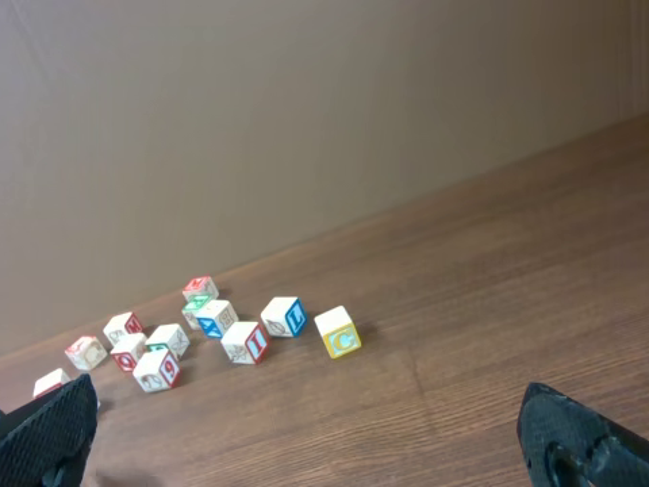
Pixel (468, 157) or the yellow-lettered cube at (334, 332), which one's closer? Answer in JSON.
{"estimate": "yellow-lettered cube at (334, 332)"}
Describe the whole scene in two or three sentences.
A number of small white alphabet blocks with colored letters and markings sit on a brown wood-grain surface, mostly gathered toward the left. A plain grayish-beige wall rises behind them. Dark gripper fingers show at the lower left and lower right corners.
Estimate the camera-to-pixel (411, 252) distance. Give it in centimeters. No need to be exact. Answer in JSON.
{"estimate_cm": 51}
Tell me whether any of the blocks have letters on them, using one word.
Yes
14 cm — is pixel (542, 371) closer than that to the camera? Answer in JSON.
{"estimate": false}
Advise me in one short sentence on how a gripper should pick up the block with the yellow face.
Close the jaws gently on two opposite sides of the block, then lift it straight up.
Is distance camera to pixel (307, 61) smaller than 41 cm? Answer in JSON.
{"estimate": false}
